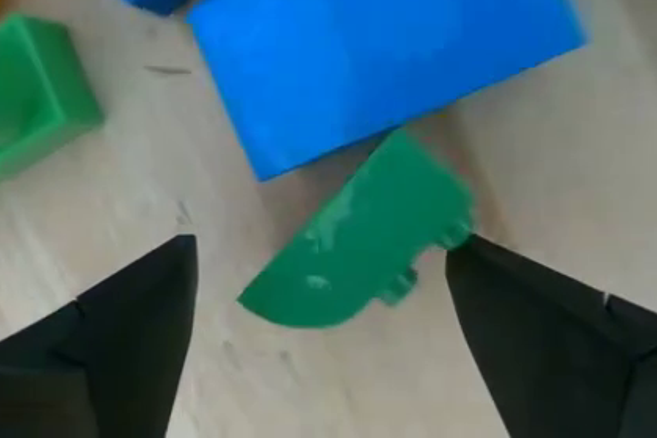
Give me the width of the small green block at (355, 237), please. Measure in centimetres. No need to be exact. 3 cm
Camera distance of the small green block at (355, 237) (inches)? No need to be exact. 4 in
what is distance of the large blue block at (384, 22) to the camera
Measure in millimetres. 99 mm
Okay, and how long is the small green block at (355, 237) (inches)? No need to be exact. 2 in
